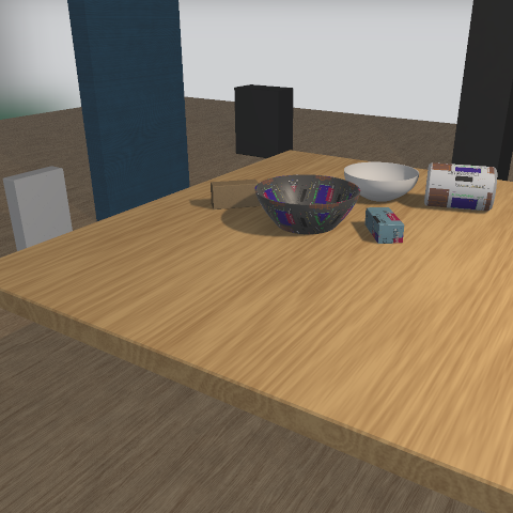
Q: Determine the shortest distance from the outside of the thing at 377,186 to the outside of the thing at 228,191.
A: 16 cm
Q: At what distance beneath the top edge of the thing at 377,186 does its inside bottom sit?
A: 5 cm
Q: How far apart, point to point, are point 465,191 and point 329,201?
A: 22 cm
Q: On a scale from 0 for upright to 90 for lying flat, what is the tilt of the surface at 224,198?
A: 0°
